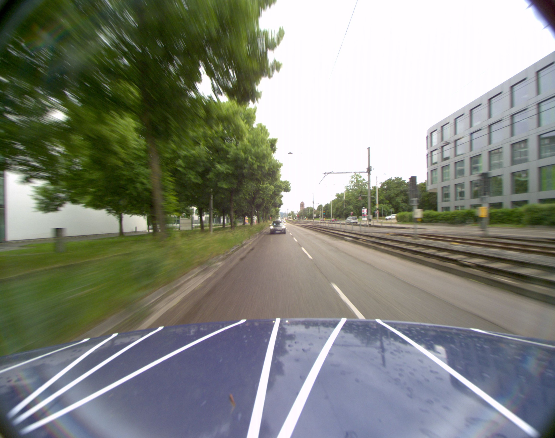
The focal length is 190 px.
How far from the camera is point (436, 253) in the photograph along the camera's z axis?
8.18 meters

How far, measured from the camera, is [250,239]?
584 inches

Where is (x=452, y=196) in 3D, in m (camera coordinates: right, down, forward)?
(28.51, -4.01, 31.95)

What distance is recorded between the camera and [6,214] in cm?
2184

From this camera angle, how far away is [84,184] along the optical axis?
45.6 feet

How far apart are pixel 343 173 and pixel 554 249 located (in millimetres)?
19231

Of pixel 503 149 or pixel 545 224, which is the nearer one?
pixel 545 224

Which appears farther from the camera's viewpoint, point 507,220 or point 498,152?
point 498,152

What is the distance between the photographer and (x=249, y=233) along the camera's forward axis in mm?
16428

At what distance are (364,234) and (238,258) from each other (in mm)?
12582

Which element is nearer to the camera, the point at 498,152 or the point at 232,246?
the point at 232,246

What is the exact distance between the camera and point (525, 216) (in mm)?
17431

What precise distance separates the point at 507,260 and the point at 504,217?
21.1 meters

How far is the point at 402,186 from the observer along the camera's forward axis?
233 ft

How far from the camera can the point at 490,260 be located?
6232 mm

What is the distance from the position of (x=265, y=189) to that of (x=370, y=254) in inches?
629

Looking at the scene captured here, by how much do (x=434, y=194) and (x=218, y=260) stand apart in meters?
82.9

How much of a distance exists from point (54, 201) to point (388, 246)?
21.4m

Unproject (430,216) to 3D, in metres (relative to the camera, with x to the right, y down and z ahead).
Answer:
(22.40, -0.75, 28.73)

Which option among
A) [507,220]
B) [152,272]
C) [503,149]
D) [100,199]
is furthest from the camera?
[503,149]

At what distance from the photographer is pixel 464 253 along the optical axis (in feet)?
25.5

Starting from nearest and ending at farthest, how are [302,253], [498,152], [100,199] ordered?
[302,253] → [100,199] → [498,152]

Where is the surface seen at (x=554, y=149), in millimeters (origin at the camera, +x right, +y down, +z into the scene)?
(29585, -7696, 20864)
